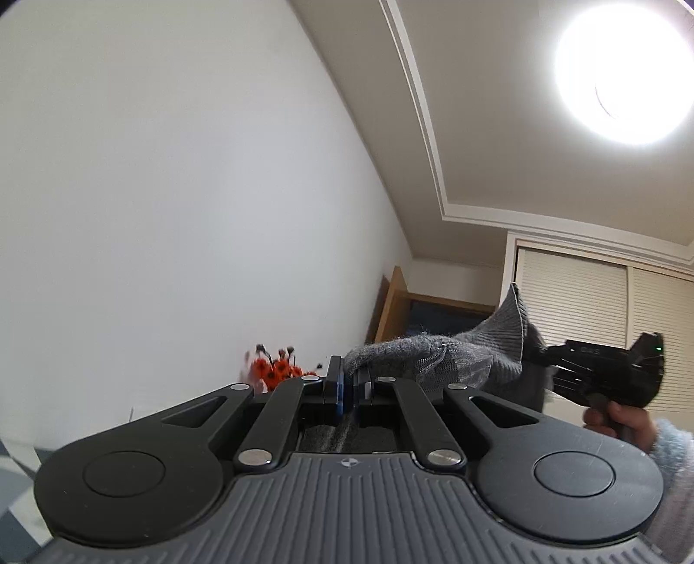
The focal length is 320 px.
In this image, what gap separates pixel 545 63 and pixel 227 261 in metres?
1.49

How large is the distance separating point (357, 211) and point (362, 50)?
2.908 feet

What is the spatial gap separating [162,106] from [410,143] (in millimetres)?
1312

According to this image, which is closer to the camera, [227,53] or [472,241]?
[227,53]

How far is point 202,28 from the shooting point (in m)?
0.65

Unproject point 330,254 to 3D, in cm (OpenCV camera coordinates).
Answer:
(-9.3, -14.8, 157.1)

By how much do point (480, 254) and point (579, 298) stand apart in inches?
36.61

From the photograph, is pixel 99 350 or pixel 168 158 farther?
pixel 168 158

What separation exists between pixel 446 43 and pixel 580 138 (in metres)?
0.85

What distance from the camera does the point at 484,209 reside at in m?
2.15

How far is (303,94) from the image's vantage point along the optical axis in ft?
3.82

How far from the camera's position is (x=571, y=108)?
1.08m

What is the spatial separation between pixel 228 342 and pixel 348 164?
1090 mm

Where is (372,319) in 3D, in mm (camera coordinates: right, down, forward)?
(160, 250, 2218)

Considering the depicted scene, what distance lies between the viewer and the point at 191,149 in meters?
0.76

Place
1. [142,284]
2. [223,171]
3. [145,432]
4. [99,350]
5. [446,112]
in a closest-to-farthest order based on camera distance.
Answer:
1. [145,432]
2. [99,350]
3. [142,284]
4. [223,171]
5. [446,112]

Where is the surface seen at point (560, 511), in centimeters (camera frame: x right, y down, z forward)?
(3.7, 4.0, 3.6)

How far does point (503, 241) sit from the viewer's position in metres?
2.25

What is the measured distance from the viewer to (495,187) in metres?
1.88

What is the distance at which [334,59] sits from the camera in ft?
3.85

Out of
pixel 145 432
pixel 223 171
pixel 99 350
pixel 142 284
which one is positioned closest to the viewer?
pixel 145 432

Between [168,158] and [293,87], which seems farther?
[293,87]

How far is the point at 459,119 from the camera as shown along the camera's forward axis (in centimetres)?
144.5
